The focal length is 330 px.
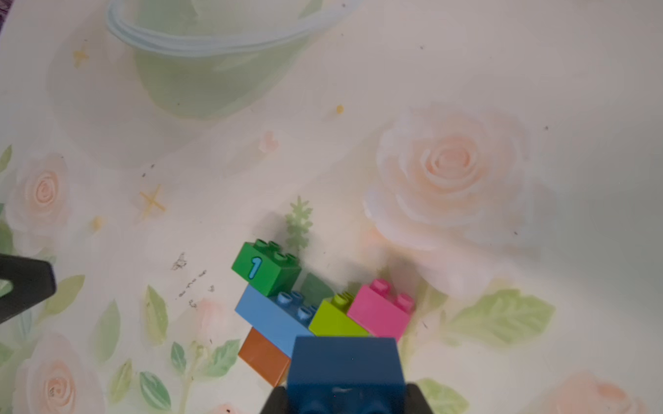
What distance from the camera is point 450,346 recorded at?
0.20m

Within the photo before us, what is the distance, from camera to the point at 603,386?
0.17 meters

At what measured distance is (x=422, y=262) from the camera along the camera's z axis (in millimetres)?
207

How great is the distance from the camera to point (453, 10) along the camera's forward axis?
0.732 ft

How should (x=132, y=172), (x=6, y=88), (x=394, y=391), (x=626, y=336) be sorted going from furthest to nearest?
1. (x=6, y=88)
2. (x=132, y=172)
3. (x=626, y=336)
4. (x=394, y=391)

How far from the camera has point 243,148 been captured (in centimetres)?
26.2

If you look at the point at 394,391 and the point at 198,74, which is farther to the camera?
the point at 198,74

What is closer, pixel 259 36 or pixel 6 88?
pixel 259 36

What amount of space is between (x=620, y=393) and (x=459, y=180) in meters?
0.13

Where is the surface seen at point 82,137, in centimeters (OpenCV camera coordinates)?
(-23.6, -6.2, 32.3)

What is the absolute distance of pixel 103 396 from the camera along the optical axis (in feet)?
0.90

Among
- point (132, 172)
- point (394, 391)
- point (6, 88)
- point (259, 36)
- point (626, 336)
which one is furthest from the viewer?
point (6, 88)

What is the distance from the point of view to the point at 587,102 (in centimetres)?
18.9

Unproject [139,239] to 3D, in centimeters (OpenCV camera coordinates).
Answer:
(-16.1, 2.6, 28.4)

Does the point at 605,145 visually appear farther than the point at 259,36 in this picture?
No

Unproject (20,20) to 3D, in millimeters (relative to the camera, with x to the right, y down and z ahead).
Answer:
(-346, -195, 382)

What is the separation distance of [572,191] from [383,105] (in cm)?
12.7

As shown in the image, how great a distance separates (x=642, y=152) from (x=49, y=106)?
49.3 centimetres

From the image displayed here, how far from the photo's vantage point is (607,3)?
0.19 meters

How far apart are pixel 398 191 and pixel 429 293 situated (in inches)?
2.52

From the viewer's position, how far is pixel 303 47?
25.8 centimetres

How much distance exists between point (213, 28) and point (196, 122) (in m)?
0.08

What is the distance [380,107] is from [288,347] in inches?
6.21
